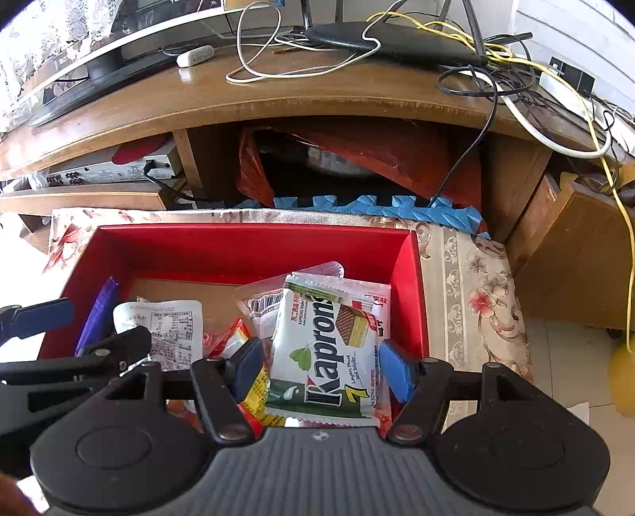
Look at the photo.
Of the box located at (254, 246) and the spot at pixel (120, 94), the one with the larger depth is the spot at pixel (120, 94).
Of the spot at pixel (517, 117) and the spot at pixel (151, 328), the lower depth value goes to the spot at pixel (151, 328).
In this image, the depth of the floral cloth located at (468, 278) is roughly 248 millimeters.
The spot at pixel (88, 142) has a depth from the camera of 222 millimeters.
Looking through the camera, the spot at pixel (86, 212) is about 314 millimeters away.
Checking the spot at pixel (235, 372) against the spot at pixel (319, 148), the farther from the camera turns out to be the spot at pixel (319, 148).
